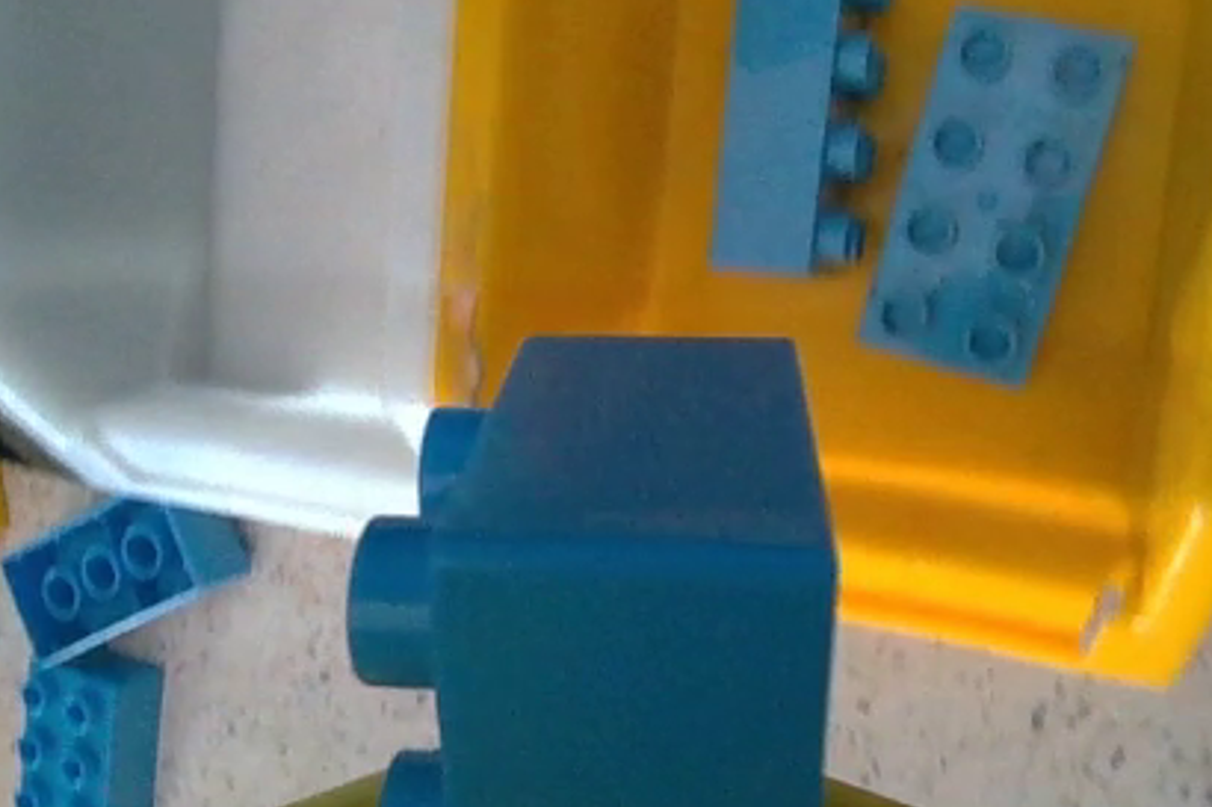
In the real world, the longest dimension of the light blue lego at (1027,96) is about 6 cm.
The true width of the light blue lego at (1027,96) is 3 cm.
